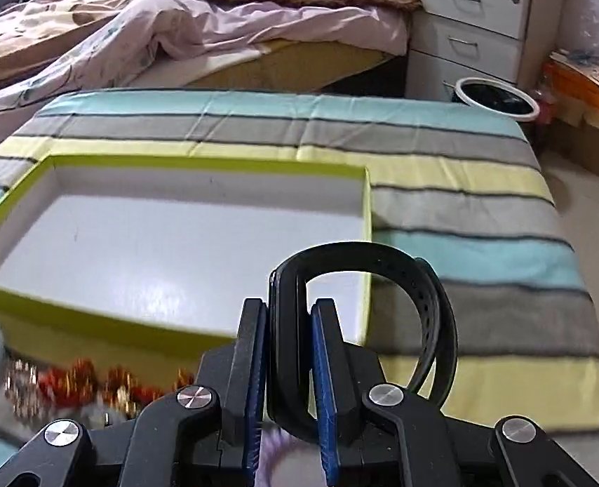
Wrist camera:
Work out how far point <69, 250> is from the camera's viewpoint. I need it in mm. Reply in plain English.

The estimated depth of point <69, 250> from the camera is 291 mm.

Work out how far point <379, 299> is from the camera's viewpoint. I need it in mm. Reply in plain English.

The estimated depth of point <379, 299> from the camera is 260 mm.

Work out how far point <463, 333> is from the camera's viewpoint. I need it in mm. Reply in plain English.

The estimated depth of point <463, 333> from the camera is 238 mm.

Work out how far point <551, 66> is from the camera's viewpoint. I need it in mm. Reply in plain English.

The estimated depth of point <551, 66> from the camera is 1143 mm.

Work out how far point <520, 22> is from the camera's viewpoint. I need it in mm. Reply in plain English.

The estimated depth of point <520, 22> from the camera is 966 mm.

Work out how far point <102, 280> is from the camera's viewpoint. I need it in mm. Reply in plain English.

The estimated depth of point <102, 280> from the camera is 271 mm.

